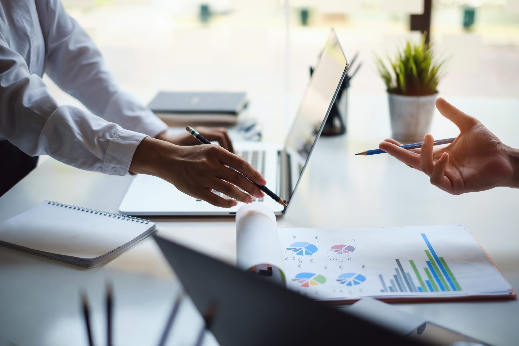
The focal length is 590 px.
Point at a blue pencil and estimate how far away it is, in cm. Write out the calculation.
Pixel: (408, 147)
Opposite edges: (355, 154), (454, 138)
Size in the image = sqrt((454 - 355)^2 + (154 - 138)^2) = 100 px
True size: about 12.2 cm
Depth = focal length * true size / size in the image = 590 * 12.2 / 100 = 72.0 cm
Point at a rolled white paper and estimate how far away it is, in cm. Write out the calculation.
Pixel: (257, 237)
Opposite edges: (252, 202), (260, 263)
Size in the image = sqrt((260 - 252)^2 + (263 - 202)^2) = 62 px
True size: about 6.4 cm
Depth = focal length * true size / size in the image = 590 * 6.4 / 62 = 60.9 cm
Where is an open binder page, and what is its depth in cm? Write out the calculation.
Pixel: (386, 262)
Opposite edges: (239, 254), (503, 277)
Size in the image = sqrt((503 - 239)^2 + (277 - 254)^2) = 265 px
True size: about 27.5 cm
Depth = focal length * true size / size in the image = 590 * 27.5 / 265 = 61.2 cm
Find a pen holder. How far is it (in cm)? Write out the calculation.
Pixel: (337, 112)
Opposite edges: (335, 135), (343, 81)
Size in the image = sqrt((343 - 335)^2 + (135 - 81)^2) = 55 px
True size: about 9.3 cm
Depth = focal length * true size / size in the image = 590 * 9.3 / 55 = 99.8 cm
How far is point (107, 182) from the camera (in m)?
0.829
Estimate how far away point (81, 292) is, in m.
0.592
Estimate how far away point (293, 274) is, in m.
0.600
